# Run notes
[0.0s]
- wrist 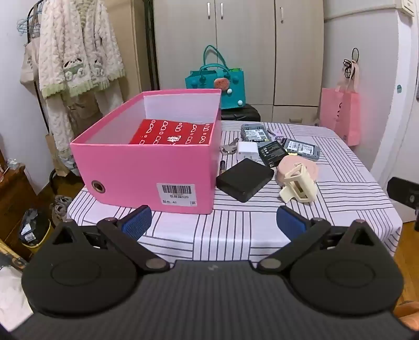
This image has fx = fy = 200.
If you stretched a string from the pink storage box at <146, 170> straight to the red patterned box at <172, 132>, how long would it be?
23.0cm.
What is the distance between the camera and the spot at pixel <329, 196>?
28.5cm.
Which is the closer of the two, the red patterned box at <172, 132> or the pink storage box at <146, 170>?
The pink storage box.
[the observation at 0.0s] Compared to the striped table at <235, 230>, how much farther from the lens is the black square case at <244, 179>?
6.1cm.
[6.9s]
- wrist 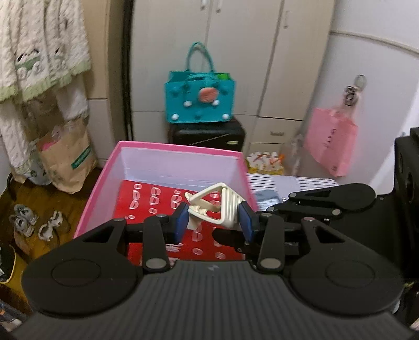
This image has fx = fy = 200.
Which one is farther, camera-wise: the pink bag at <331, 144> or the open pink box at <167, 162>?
The pink bag.
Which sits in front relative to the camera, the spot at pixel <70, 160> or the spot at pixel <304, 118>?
The spot at pixel <70, 160>.
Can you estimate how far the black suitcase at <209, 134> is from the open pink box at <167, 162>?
54.9cm.
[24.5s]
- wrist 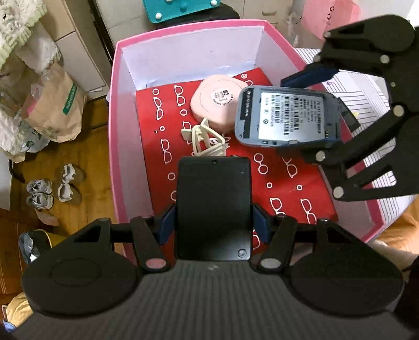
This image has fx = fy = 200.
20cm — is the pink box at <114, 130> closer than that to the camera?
Yep.
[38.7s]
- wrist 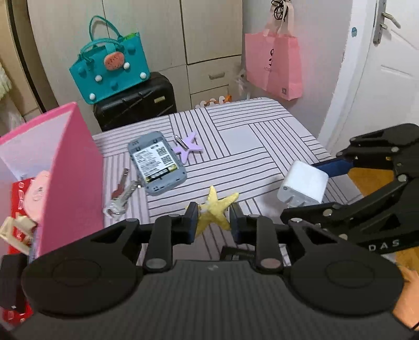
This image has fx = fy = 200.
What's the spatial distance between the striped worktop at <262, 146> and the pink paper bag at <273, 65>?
60.1cm.
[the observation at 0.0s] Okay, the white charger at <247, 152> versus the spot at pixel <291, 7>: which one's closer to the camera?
The white charger at <247, 152>.
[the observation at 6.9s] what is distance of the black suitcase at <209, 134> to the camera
85.9cm.
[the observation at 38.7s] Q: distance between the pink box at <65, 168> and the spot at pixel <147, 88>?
66.5cm.
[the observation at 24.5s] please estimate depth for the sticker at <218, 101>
23.4cm.
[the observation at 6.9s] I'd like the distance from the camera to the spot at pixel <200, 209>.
15.6cm.
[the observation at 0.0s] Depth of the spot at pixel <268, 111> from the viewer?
120.5cm.
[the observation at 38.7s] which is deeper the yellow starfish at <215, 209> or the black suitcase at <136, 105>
The black suitcase.
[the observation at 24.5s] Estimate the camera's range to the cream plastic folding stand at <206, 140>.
20.5cm.
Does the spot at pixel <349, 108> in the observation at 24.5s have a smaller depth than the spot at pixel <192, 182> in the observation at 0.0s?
Nope.
